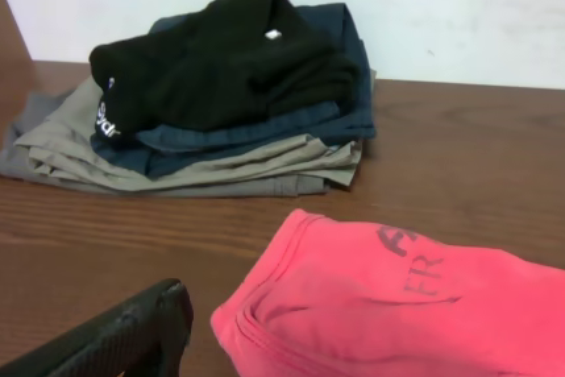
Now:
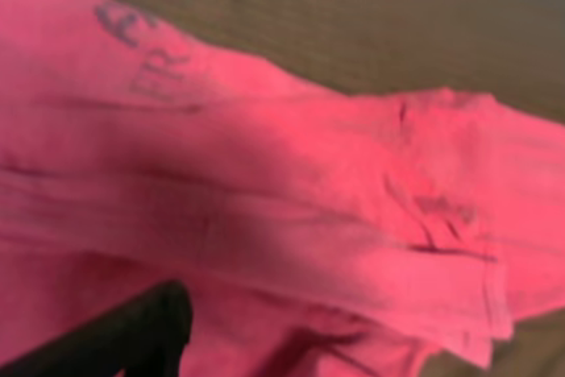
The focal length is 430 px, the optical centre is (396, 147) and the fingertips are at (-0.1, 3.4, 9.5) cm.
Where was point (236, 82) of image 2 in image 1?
[483, 272]
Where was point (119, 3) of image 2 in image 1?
[390, 226]
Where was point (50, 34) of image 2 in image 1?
[351, 257]
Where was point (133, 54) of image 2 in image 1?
[404, 262]
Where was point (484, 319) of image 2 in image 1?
out of view
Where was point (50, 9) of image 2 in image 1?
[350, 239]
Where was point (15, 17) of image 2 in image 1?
[331, 248]
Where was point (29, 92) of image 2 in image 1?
[341, 301]
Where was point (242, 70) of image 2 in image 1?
[486, 262]
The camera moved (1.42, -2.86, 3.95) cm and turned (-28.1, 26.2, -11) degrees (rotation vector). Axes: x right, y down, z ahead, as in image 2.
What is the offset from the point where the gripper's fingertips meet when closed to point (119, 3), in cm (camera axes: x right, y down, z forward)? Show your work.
Match in image 1: (390, 226)
Lens distortion: too large to triangulate
Depth ≈ 24.9 cm
Right of the camera ≈ -16.3 cm
Down from the camera ≈ -8.5 cm
Offset = (right, down, depth) − fingertips = (-16.3, -8.5, 24.9) − (-0.1, 3.4, 9.5) = (-16.2, -11.9, 15.4) cm
Between the fingers? no
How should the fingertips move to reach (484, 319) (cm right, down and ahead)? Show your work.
Match in image 1: out of view, so can't triangulate
Depth ≈ 26.9 cm
Right of the camera = (x − centre x) × depth / focal length = (484 − 396) × 26.9 / 430 = 5.5 cm
Down from the camera = (y − centre y) × depth / focal length = (319 − 147) × 26.9 / 430 = 10.8 cm
Offset = (right, down, depth) − fingertips = (5.5, 10.8, 26.9) − (-0.1, 3.4, 9.5) = (5.6, 7.4, 17.4) cm
Between the fingers? no
